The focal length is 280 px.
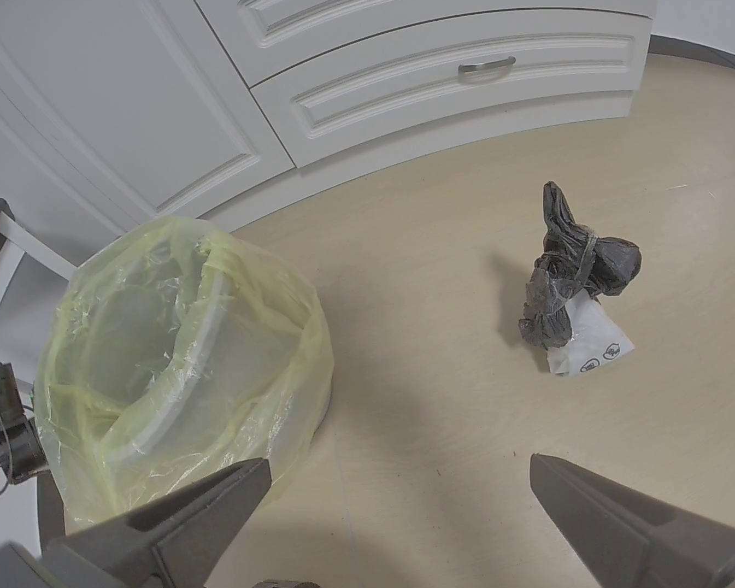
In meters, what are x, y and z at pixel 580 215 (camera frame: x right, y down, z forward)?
(0.347, -0.138, 0.387)

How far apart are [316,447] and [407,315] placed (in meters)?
0.22

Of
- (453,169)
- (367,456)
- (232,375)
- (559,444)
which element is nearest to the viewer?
(232,375)

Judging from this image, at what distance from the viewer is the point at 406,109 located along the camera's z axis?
47.5 centimetres

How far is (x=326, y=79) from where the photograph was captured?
0.41 metres

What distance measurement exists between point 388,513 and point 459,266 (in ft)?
1.14

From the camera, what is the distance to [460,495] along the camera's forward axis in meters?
0.26

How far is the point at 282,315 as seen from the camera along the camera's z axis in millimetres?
222

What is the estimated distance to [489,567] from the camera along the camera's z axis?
0.21 metres

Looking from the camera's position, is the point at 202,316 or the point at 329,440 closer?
the point at 202,316

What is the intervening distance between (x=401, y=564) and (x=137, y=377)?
366mm

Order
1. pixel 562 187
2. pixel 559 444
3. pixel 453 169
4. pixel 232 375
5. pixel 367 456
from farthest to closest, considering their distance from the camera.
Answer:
pixel 453 169, pixel 562 187, pixel 367 456, pixel 559 444, pixel 232 375

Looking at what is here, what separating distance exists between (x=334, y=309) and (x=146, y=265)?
0.878 feet

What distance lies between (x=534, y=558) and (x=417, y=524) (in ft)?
0.46

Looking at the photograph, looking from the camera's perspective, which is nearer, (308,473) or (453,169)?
(308,473)

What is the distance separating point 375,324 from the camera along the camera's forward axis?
0.41 metres

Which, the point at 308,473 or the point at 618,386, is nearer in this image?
the point at 618,386

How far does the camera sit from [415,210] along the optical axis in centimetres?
50.0

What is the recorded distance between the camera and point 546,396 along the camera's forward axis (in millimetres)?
282

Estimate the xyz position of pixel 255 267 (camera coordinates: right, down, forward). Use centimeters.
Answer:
(-8.8, -2.2, 21.8)

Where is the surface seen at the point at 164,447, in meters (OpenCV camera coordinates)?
(-0.137, 0.098, 0.150)

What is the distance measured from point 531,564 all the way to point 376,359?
31.7cm

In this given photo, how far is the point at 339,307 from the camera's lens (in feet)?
1.46
